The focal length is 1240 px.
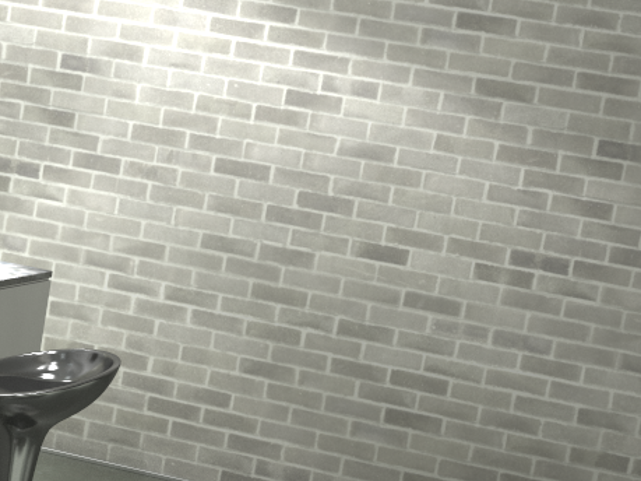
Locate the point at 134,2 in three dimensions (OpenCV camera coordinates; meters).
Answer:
(-0.85, -1.08, 5.61)

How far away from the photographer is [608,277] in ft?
17.5

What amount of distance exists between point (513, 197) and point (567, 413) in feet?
3.12

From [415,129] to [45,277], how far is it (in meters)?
1.78

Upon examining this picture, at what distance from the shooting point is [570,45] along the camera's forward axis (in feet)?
17.4

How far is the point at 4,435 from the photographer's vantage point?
10.9 ft

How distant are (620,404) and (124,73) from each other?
104 inches

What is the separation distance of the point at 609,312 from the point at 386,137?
1211 mm

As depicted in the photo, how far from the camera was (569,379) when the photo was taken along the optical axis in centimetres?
537

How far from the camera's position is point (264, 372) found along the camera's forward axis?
18.3 feet

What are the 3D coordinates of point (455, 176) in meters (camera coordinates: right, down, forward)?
(0.58, -0.27, 5.41)

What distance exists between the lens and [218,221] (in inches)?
220

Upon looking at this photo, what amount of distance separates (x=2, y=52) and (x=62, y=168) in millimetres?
614

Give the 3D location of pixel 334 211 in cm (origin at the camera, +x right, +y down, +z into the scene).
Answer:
(6, -13, 550)

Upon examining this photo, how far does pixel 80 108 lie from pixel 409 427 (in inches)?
81.9

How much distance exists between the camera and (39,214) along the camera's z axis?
5718 millimetres

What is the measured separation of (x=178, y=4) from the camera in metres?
5.57

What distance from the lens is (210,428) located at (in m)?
5.63
